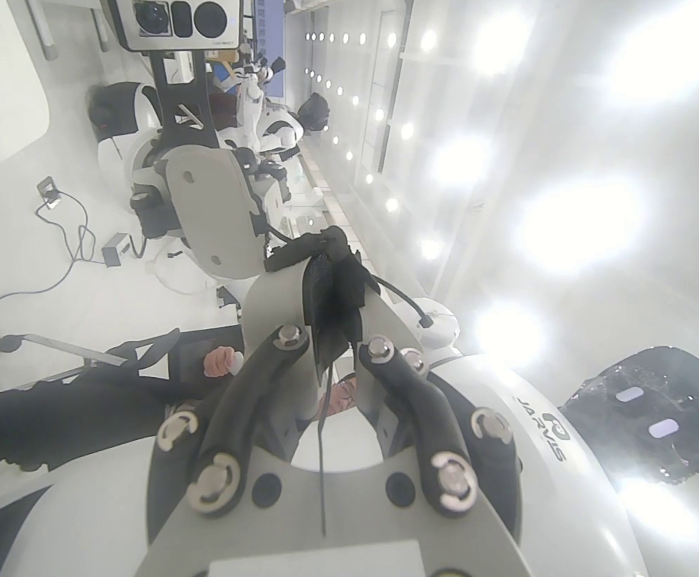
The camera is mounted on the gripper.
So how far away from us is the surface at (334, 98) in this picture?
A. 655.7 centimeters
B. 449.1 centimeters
A. 655.7 centimeters

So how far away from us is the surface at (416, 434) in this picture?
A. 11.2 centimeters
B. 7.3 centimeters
B. 7.3 centimeters

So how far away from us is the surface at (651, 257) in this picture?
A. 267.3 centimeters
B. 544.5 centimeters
A. 267.3 centimeters

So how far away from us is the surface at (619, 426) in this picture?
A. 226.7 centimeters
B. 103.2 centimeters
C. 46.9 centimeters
C. 46.9 centimeters

